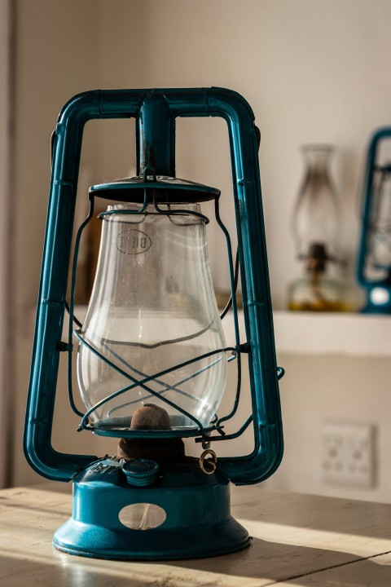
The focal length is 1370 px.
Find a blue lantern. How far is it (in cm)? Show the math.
Location: (155, 339)
Edge pixels: (151, 558), (155, 91)
Size in the image = sqrt((155 - 151)**2 + (558 - 91)**2) = 467 px
Real size ~ 37.0 cm
Depth = focal length * real size / size in the image = 1370 * 37.0 / 467 = 108.5 cm
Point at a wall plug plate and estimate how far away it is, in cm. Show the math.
Location: (348, 453)
Edge pixels: (341, 421), (354, 486)
Size in the image = sqrt((354 - 341)**2 + (486 - 421)**2) = 66 px
Real size ~ 10.0 cm
Depth = focal length * real size / size in the image = 1370 * 10.0 / 66 = 207.6 cm
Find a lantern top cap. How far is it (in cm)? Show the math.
Location: (155, 190)
Edge pixels: (90, 188), (218, 191)
Size in the image = sqrt((218 - 90)**2 + (191 - 188)**2) = 128 px
Real size ~ 10.1 cm
Depth = focal length * real size / size in the image = 1370 * 10.1 / 128 = 108.1 cm
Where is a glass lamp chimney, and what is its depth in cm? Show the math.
Location: (152, 319)
Edge pixels: (152, 205), (157, 425)
Size in the image = sqrt((157 - 152)**2 + (425 - 205)**2) = 220 px
Real size ~ 17.5 cm
Depth = focal length * real size / size in the image = 1370 * 17.5 / 220 = 109.0 cm
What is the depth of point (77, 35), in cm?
228.9
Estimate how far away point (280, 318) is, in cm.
199.0
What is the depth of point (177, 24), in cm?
227.7
